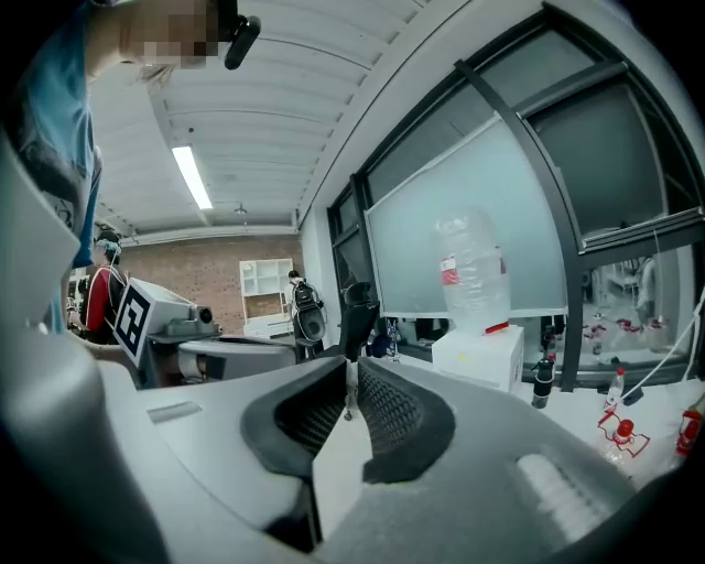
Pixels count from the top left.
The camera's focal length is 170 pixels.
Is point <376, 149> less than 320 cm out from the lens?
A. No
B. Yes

B. Yes

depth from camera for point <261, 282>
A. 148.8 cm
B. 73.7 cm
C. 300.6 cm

C. 300.6 cm

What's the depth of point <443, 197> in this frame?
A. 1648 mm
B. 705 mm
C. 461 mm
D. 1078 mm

D. 1078 mm

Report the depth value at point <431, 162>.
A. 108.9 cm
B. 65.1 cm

A. 108.9 cm

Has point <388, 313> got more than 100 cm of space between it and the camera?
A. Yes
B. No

A. Yes

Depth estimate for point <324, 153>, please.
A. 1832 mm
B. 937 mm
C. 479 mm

A. 1832 mm

